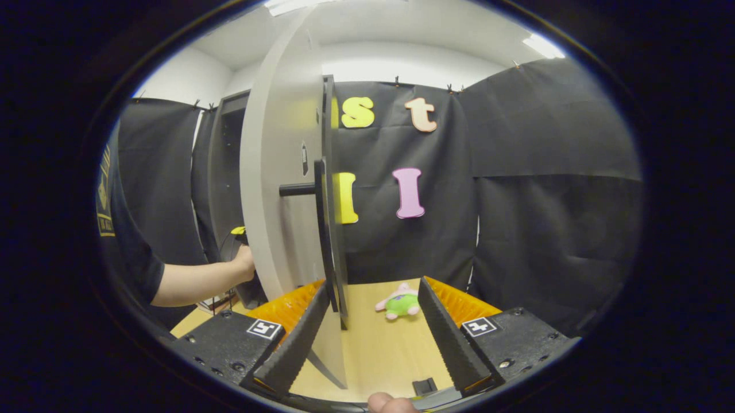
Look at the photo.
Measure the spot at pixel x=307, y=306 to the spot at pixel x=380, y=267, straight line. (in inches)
38.3 inches
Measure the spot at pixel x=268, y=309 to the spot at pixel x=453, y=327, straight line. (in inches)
4.3 inches
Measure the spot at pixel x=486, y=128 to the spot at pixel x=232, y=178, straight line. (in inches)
45.2 inches
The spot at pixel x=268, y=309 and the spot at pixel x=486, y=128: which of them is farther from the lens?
the spot at pixel x=486, y=128
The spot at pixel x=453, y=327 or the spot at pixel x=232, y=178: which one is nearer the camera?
the spot at pixel x=453, y=327
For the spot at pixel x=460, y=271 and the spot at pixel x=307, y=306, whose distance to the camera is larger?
the spot at pixel x=460, y=271
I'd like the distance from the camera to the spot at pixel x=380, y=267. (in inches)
40.3 inches
